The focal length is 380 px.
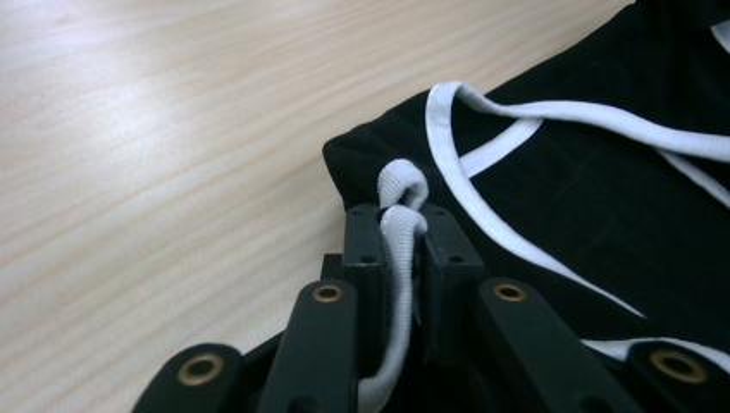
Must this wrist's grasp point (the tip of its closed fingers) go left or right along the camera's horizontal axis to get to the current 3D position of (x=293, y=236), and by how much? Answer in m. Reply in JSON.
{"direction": "left", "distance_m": 0.039}

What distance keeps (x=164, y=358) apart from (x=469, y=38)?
0.239 m

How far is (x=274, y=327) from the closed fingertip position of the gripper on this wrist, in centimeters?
5.8

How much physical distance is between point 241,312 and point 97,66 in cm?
16.3

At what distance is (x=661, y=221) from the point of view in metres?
0.166

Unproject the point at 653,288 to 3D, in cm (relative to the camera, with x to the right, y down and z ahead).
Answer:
(10.9, 3.1, 14.0)

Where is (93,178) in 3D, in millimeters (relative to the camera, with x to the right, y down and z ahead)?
(-116, -12, 159)

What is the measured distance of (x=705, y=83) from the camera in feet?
0.667

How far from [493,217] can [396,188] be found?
61mm

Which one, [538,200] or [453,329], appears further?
[538,200]

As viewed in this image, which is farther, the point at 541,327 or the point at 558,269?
the point at 558,269

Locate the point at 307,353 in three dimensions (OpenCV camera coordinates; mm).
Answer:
(-9, 22, 56)

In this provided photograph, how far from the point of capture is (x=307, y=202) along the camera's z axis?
16.2 cm

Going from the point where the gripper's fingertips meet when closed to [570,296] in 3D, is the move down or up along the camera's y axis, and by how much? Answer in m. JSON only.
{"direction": "down", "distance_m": 0.023}

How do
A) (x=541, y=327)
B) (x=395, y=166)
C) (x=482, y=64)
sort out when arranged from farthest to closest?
(x=482, y=64)
(x=395, y=166)
(x=541, y=327)

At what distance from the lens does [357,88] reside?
206 millimetres

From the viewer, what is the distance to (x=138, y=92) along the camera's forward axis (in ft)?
0.622

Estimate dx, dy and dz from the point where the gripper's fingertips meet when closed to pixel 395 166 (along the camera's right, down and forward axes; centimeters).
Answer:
(0.0, -2.0, 0.0)

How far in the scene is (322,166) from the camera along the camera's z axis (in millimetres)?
174

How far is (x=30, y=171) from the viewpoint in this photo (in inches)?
6.22

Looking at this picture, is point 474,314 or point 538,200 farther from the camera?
point 538,200

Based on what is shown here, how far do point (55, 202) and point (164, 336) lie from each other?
3.05 inches

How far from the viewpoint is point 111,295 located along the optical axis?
0.436 feet

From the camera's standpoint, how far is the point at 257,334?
0.428 ft

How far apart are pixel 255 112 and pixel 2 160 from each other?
0.355 feet

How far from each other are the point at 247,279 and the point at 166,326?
0.100ft

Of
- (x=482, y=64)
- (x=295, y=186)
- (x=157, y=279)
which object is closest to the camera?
(x=157, y=279)
